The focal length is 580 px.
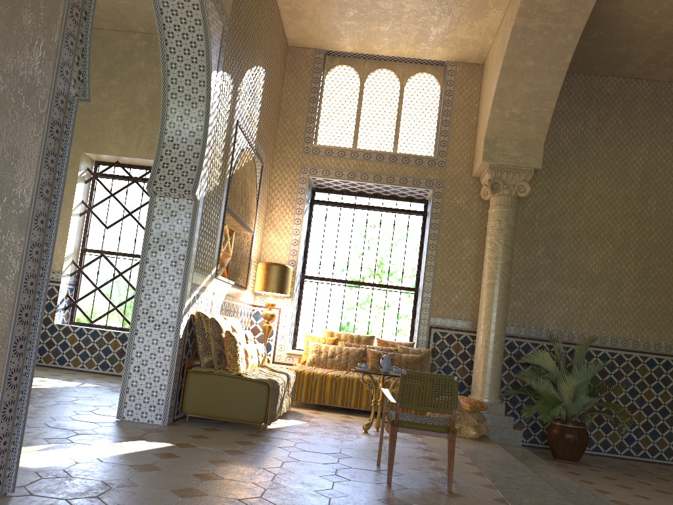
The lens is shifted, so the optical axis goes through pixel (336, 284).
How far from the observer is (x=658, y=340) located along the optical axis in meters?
12.5

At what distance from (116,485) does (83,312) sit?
9.52m

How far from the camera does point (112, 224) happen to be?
44.9ft

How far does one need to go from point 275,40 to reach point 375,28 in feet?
6.96

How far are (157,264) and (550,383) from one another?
26.1ft

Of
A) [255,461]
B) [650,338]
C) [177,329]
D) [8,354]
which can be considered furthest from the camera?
[650,338]

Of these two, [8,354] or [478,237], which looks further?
[478,237]

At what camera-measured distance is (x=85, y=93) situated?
4.80 metres

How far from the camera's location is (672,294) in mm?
12554

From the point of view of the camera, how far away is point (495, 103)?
1149 cm

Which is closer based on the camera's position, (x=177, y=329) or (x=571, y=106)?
(x=177, y=329)

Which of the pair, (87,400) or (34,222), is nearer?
(34,222)

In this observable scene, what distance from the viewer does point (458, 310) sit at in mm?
12728

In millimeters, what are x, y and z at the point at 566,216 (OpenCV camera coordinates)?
(5058, -1519, 12813)

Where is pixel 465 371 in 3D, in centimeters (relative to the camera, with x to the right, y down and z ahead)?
(280, 187, 1261)

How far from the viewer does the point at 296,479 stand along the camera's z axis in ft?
19.2

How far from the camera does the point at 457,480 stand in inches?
263

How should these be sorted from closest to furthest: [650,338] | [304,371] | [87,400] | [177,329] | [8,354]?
[8,354], [177,329], [87,400], [304,371], [650,338]

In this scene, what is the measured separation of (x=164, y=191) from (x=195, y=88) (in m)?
1.50

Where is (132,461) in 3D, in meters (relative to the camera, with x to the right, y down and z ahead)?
(-2.03, 1.75, 5.79)

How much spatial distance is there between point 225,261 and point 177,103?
3692 mm

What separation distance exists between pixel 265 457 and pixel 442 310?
701 cm

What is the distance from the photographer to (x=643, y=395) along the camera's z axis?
12379mm
